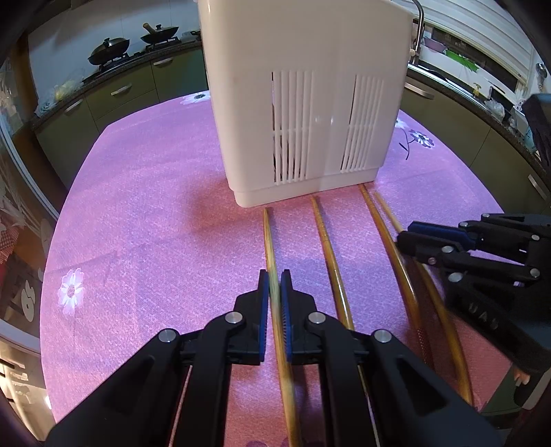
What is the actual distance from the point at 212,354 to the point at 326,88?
140 millimetres

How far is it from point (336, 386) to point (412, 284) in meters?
0.12

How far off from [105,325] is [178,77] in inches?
62.32

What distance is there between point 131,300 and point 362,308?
0.15m

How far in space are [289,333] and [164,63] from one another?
158.6 cm

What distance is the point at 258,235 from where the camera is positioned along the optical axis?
151 mm

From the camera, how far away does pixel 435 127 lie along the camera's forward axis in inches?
21.18

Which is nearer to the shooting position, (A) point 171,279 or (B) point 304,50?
(B) point 304,50

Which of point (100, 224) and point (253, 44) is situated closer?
point (253, 44)

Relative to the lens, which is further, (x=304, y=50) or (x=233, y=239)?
(x=233, y=239)

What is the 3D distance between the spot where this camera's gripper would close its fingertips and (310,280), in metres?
0.02

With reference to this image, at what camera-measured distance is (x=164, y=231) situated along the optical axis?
0.15 metres

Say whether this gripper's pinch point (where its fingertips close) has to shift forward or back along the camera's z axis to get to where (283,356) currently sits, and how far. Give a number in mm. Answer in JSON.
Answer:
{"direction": "back", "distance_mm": 28}

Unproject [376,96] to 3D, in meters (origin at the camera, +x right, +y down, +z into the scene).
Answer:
(0.069, -0.087, 0.111)

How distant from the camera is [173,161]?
0.674 ft

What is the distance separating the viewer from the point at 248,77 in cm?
8.7

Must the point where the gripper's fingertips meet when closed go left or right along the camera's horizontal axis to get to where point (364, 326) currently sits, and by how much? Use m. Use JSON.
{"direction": "right", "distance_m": 0.056}

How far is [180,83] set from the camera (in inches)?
44.98

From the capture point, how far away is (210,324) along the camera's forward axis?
74 millimetres

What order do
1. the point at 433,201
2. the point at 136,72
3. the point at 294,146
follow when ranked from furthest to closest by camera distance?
the point at 136,72
the point at 433,201
the point at 294,146

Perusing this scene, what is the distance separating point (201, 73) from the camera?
1206 mm

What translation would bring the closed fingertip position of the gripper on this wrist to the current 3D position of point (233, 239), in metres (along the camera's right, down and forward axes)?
(-0.028, -0.025, 0.018)

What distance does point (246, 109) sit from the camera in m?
0.10

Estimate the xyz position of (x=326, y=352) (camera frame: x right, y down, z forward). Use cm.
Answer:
(1.8, 4.3, 6.0)

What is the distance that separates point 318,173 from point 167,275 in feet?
0.43

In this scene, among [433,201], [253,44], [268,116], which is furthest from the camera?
[433,201]

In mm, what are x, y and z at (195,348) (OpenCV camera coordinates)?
(-29, 46, 66)
